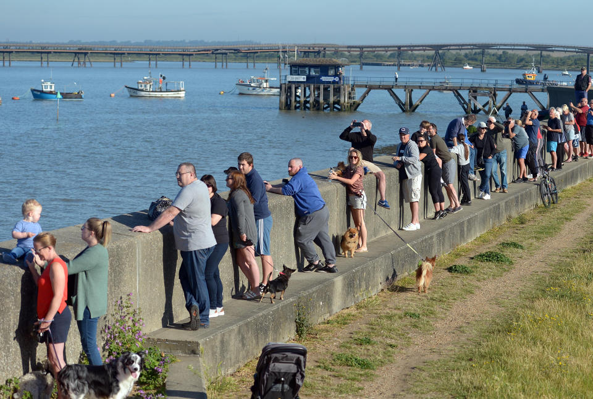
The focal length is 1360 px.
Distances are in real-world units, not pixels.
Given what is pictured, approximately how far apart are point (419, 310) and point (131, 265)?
5248 millimetres

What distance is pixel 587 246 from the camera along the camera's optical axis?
21.8 m

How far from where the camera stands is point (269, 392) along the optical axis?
998cm

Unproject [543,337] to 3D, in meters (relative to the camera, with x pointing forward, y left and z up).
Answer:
(13.55, -2.46, -1.37)

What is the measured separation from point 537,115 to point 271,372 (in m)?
21.2

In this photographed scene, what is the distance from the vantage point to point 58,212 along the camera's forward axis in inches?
1901

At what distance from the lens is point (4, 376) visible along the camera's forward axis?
32.7 feet

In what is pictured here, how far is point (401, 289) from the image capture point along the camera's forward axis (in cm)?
1777

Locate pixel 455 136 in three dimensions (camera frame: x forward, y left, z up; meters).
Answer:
(23.61, -2.75, 1.08)

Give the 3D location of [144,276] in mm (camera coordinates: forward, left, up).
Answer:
(12014, 1341, -677)

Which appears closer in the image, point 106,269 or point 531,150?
point 106,269

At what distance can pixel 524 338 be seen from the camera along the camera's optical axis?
536 inches

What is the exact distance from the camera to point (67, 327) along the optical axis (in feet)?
33.4

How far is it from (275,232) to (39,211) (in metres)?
4.95

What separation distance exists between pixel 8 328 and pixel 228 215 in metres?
4.10

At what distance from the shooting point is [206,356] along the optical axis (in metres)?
11.8

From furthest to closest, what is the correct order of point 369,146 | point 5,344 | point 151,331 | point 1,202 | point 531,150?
point 1,202, point 531,150, point 369,146, point 151,331, point 5,344

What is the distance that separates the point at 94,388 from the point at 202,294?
8.58 ft

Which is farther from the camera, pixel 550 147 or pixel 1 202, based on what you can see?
pixel 1 202

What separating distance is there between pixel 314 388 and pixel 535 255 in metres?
10.00

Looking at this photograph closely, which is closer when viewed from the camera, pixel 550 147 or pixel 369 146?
pixel 369 146

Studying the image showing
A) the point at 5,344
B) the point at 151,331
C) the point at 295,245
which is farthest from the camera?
the point at 295,245

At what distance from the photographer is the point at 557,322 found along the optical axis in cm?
1447
